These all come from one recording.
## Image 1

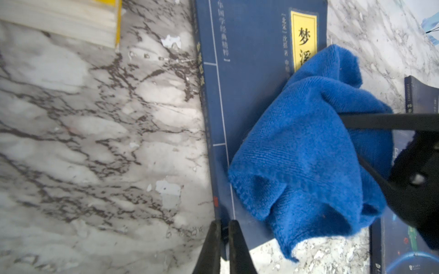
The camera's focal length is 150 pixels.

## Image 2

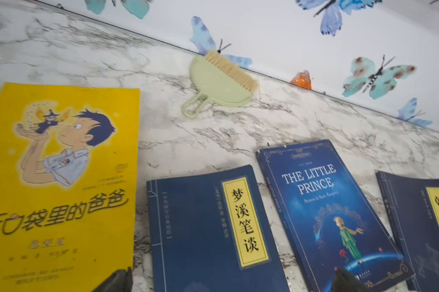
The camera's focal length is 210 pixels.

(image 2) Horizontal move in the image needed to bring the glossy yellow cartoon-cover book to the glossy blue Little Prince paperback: right.
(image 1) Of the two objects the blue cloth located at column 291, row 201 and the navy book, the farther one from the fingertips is the navy book.
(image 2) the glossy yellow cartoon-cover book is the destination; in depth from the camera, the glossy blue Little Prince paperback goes closer
